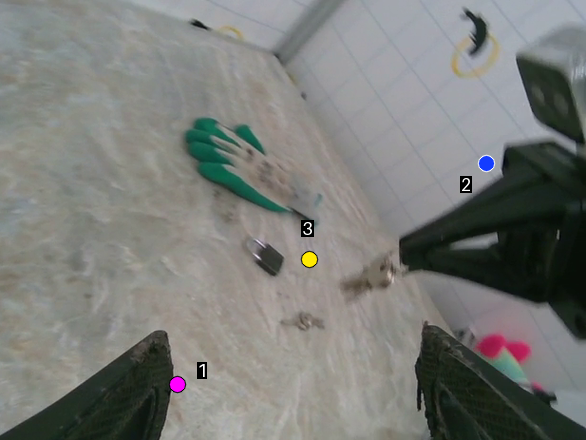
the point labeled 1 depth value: 29.7 centimeters
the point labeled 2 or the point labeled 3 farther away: the point labeled 2
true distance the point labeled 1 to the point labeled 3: 25.2 centimeters
